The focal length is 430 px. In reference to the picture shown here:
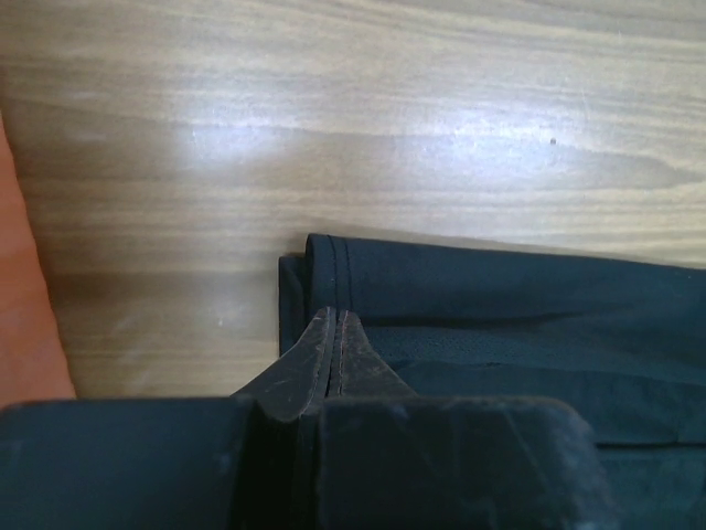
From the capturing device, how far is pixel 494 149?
8.30 inches

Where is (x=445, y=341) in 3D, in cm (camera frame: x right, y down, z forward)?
(4.5, 3.6, 21.9)

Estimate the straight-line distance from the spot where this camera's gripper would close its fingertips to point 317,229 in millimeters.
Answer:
70

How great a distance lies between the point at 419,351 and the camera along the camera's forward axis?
217mm

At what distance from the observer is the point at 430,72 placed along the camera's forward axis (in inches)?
7.81

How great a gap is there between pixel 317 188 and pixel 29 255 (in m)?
0.12

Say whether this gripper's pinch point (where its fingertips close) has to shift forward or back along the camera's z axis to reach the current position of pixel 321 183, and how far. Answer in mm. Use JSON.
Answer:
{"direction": "forward", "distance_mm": 54}

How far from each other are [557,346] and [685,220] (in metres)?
0.10

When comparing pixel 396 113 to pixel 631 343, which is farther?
pixel 631 343

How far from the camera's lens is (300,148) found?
0.20m

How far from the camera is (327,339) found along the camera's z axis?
0.370 feet

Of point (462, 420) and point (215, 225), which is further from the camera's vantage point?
point (215, 225)

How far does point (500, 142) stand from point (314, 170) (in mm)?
92

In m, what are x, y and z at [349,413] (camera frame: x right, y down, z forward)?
(-0.001, 0.011, 0.034)

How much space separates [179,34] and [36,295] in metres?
0.12

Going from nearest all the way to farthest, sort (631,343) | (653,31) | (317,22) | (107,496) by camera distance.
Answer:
(107,496) → (317,22) → (653,31) → (631,343)

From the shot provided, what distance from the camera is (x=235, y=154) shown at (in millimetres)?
195

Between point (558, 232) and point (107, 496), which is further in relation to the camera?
point (558, 232)

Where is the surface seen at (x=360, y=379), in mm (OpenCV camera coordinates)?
(1, 22, 86)

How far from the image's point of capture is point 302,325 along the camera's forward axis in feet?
0.68

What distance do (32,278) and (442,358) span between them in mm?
189

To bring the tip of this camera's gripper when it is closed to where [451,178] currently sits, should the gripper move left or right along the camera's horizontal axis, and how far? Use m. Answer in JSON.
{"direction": "right", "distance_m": 0.053}

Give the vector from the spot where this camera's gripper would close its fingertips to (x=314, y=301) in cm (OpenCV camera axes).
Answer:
(-1.3, -0.2, 5.2)

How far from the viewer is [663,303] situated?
24.1 cm

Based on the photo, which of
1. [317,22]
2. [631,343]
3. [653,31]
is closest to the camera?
[317,22]

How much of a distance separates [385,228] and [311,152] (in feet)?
0.16

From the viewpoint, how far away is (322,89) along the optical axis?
19.4 centimetres
